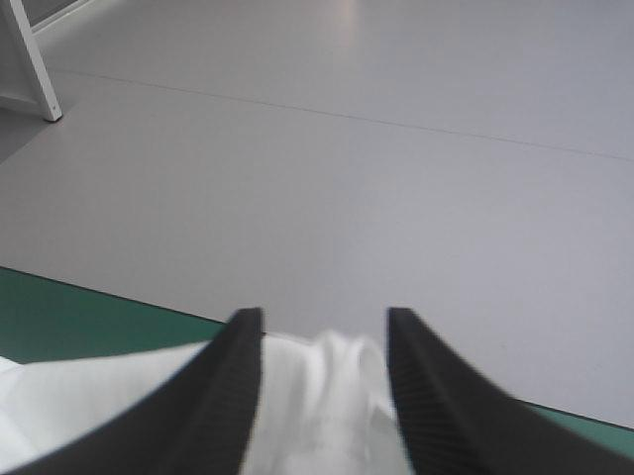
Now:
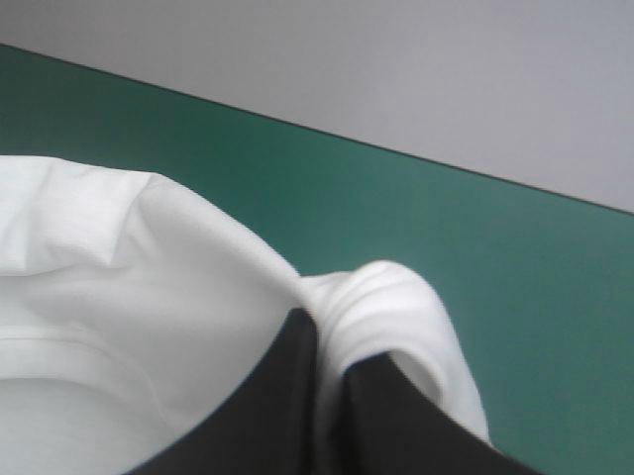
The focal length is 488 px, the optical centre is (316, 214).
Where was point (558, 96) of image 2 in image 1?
[494, 290]
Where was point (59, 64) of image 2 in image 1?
[32, 274]
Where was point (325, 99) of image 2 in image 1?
[279, 299]
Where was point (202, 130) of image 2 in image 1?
[160, 335]
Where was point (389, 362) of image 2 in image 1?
on the gripper
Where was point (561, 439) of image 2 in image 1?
out of view
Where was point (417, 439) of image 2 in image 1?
on the gripper
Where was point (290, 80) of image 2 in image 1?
[248, 282]
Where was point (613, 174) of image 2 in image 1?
[554, 368]
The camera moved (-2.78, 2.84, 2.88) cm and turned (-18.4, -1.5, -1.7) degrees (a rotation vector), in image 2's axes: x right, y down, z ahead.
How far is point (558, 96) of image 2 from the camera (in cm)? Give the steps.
In image 1: (494, 290)
Lens distortion: small
Corrected for the turn = (494, 290) rotated by (18.4, 1.5, 1.7) degrees = (509, 137)
Parallax in x = 509 - 558 = -49 px
Pixels from centre = 509 - 316 = 193 px
Depth = (focal length * move right - pixels from centre * move ahead) / parallax = (488 * (-2.78) - 193 * 2.88) / (-49) = (-1356.64 - 555.84) / (-49) = -1912.48 / (-49) = 39.0 cm
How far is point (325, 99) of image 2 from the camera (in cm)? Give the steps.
In image 1: (279, 299)
Lens distortion: small
Corrected for the turn = (279, 299) rotated by (18.4, 1.5, 1.7) degrees = (292, 140)
Parallax in y = 140 - 99 = 41 px
Pixels from centre = 140 - 214 = -74 px
Depth = (focal length * move down - pixels from centre * move ahead) / parallax = (488 * 2.84 - (-74) * 2.88) / 41 = (1385.92 - (-213.12)) / 41 = 1599.04 / 41 = 39.0 cm
